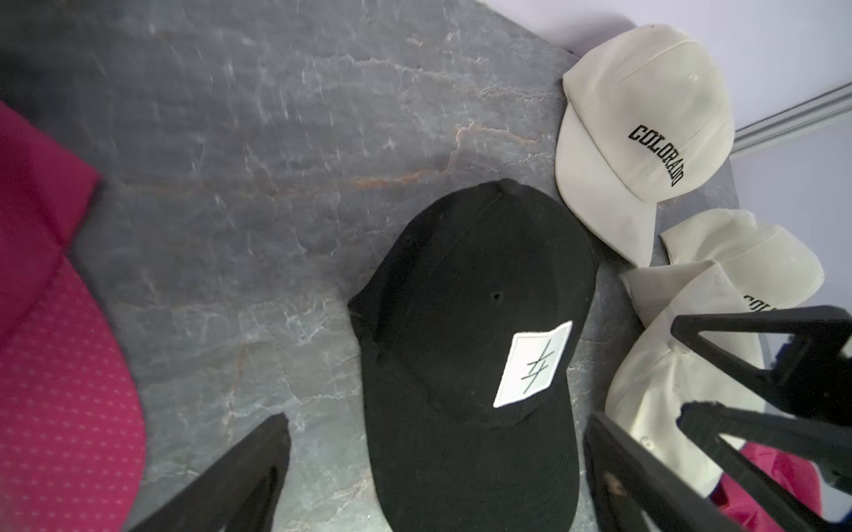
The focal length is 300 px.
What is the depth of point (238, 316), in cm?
15.6
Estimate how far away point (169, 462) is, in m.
0.136
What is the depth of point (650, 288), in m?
0.300
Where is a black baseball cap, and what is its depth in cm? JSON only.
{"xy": [463, 311], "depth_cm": 15.8}
